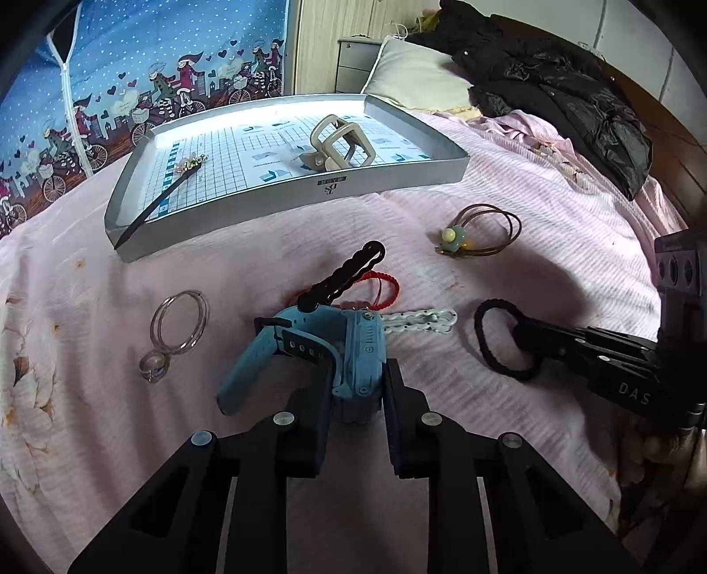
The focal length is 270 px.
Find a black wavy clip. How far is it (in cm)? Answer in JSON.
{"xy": [345, 276], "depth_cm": 14.8}
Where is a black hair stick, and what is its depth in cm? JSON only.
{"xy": [164, 194], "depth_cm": 17.1}
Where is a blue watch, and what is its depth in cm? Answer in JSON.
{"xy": [360, 349], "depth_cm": 11.7}
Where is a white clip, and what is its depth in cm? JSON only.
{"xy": [420, 318], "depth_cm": 16.3}
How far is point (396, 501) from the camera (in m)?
0.096
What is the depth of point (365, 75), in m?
0.823
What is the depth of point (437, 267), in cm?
19.3
